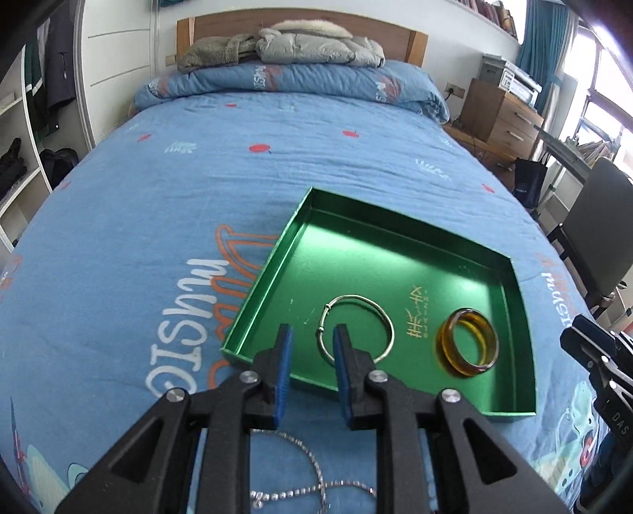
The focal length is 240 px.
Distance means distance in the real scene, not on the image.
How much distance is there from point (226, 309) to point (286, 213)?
0.148 meters

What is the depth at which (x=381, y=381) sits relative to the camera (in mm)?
77

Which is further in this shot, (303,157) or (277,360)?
(303,157)

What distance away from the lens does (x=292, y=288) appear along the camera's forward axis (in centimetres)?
23.2

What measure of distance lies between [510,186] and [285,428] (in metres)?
2.082

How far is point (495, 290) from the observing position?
26.1 cm

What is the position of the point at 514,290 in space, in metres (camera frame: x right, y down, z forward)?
(0.263, 0.031, 0.236)

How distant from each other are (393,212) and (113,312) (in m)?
0.339

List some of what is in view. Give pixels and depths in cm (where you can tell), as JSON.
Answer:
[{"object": "silver bangle", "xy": [355, 328]}, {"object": "amber bangle", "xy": [468, 342]}, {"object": "green tray", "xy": [277, 253], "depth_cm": 22.5}, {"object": "blue bedspread", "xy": [158, 222], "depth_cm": 27.3}]

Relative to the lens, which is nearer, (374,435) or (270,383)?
(270,383)

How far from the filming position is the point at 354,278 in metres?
0.248

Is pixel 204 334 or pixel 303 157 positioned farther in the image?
pixel 303 157

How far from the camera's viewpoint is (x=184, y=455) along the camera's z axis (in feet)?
0.160

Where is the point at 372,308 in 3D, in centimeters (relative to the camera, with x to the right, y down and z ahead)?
(5.6, 4.0, 22.5)

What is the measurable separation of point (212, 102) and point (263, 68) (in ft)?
1.001

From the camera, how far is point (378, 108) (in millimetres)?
838

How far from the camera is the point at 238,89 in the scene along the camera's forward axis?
2.758 feet

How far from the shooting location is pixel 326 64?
798mm
